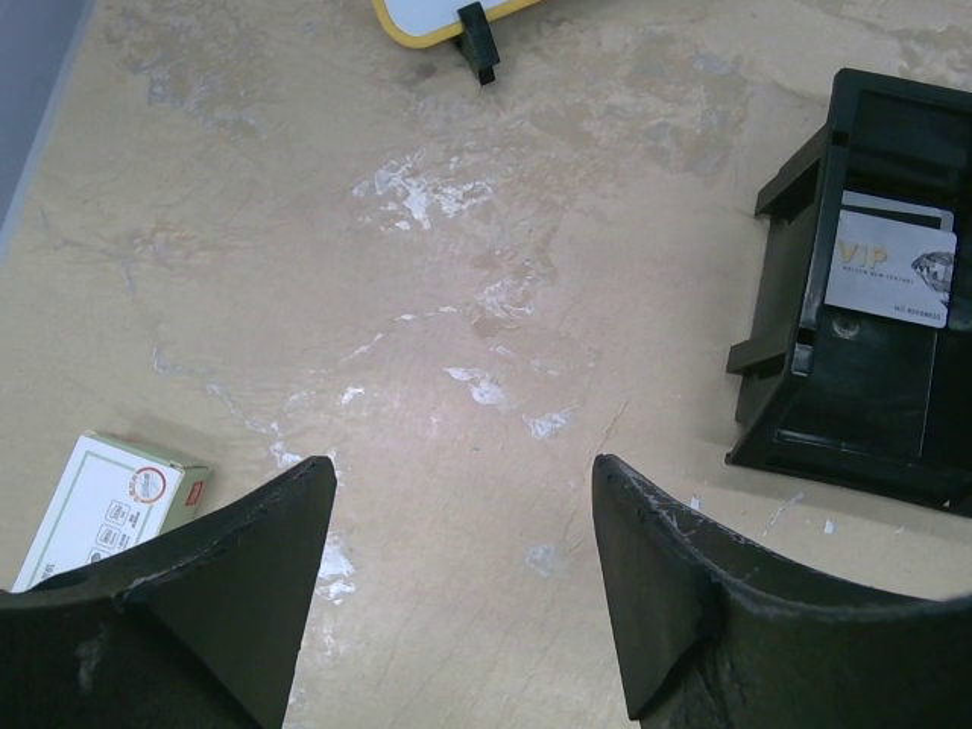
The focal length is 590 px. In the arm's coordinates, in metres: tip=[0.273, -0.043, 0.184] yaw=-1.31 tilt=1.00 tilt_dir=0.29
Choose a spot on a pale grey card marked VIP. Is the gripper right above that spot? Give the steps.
Pale grey card marked VIP: pixel (892, 266)
Going straight down, the gripper lands at: (484, 468)
Gap right in the image ≈ 0.219 m
Gap up in the image ≈ 0.108 m
Image right, in the arm's axes = (cos(yaw), sin(yaw)) = (cos(-1.31), sin(-1.31)) = (0.258, -0.966)
Image up, in the arm's axes = (-sin(yaw), cos(yaw)) = (0.966, 0.258)
Move = gap right * image right + gap up * image up = 0.219 * (0.258, -0.966) + 0.108 * (0.966, 0.258) = (0.161, -0.184) m
New position = tip + move = (0.273, -0.043) + (0.161, -0.184) = (0.434, -0.227) m
Distance to move = sqrt(0.161^2 + (-0.184)^2) = 0.244 m
Lined up (within 0.02 m)? 0.244 >= 0.02, so no
